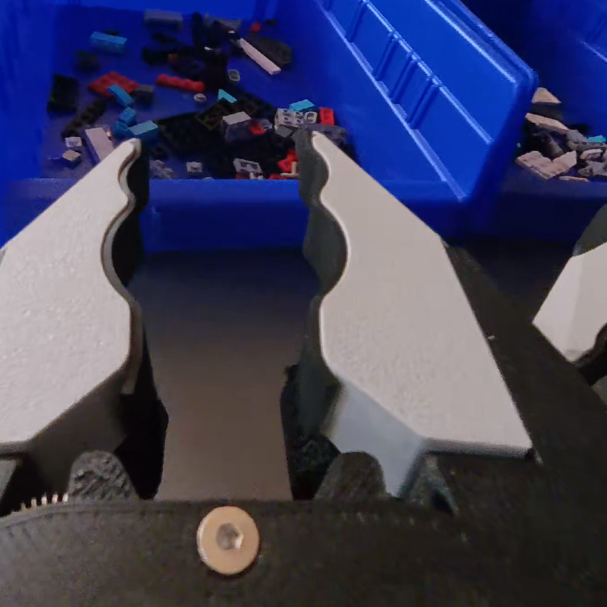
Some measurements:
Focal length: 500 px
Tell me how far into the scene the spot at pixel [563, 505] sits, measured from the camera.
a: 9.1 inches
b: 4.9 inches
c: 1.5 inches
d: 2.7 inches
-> d
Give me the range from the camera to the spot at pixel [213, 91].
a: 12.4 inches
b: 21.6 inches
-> a
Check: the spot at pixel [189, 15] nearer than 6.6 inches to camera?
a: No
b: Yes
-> a
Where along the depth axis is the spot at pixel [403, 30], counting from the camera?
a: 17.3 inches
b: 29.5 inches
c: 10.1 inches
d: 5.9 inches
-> c
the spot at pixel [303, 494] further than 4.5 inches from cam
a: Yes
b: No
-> a
